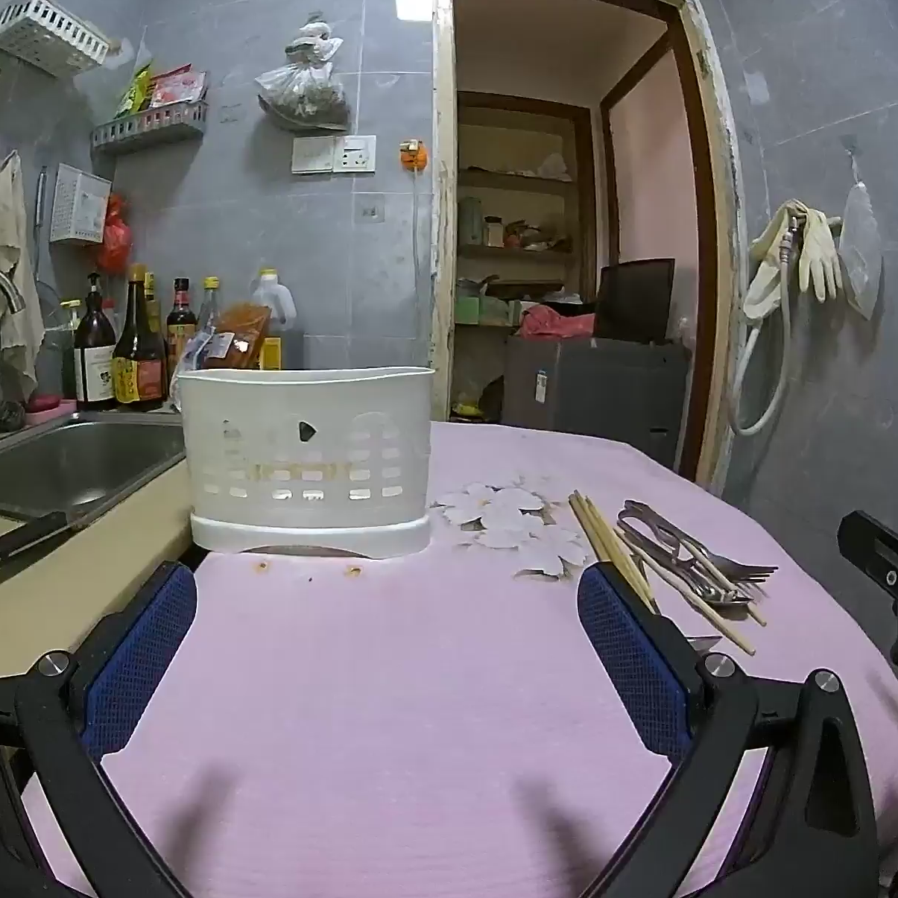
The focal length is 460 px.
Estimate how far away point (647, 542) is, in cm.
31.9
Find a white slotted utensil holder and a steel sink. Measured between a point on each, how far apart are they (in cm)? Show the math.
White slotted utensil holder: pixel (306, 454), depth ≈ 30.0 cm
Steel sink: pixel (75, 454), depth ≈ 66.5 cm
Gap in the image plane ≈ 48.2 cm
Depth gap = 66.5 − 30.0 = 36.5 cm
Straight-line distance = √(gap in the image plane² + depth gap²) = √(48.2² + 36.5²) = 60.5 cm
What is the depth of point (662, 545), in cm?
32.2
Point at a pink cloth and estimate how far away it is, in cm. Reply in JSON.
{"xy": [365, 678], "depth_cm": 19.8}
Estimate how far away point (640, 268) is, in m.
1.35
